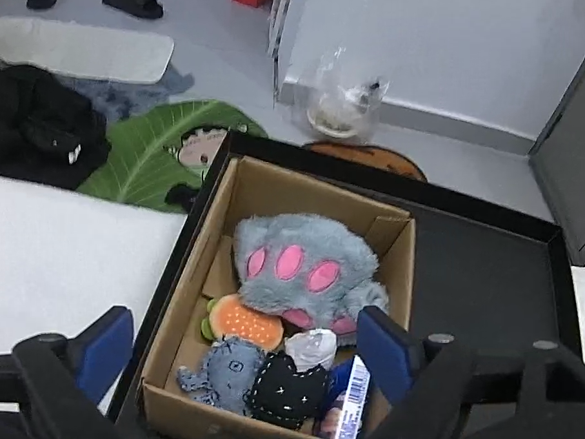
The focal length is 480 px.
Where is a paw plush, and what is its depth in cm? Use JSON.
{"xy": [301, 266], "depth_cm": 34.9}
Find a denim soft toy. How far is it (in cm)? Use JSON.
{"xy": [229, 368], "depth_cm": 32.3}
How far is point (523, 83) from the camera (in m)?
1.27
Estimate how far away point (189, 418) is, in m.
0.26
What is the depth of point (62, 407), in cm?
7.1
